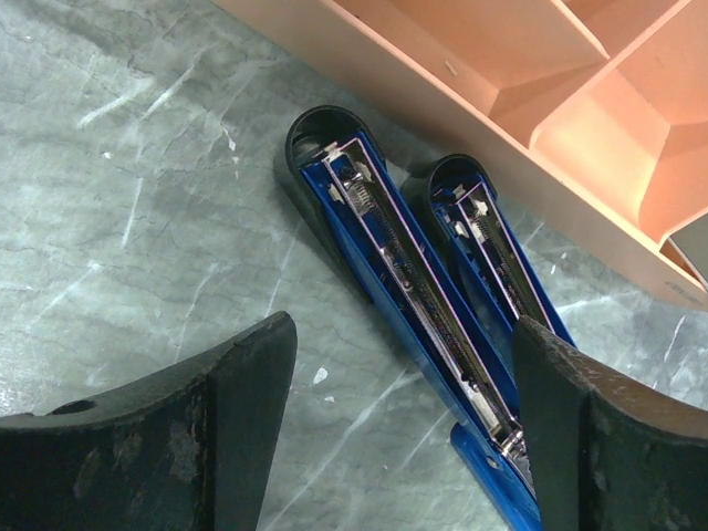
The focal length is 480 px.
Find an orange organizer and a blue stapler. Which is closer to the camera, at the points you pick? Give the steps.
Orange organizer: pixel (632, 107), depth ≈ 19.6 cm
Blue stapler: pixel (339, 187), depth ≈ 13.7 cm
Comparison: 13.7 < 19.6
Closer: blue stapler
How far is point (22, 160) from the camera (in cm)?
12.4
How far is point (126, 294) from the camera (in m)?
0.14
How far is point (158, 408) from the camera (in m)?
0.07
